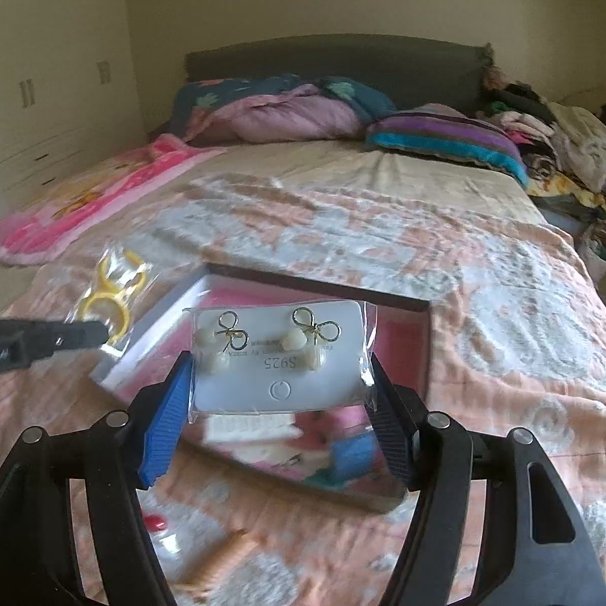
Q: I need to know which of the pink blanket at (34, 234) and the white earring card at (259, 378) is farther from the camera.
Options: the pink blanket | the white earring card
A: the pink blanket
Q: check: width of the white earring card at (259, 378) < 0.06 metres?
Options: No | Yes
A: Yes
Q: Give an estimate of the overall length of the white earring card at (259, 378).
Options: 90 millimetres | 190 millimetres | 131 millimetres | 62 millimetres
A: 62 millimetres
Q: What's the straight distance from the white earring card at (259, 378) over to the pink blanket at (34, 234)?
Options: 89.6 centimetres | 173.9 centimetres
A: 89.6 centimetres
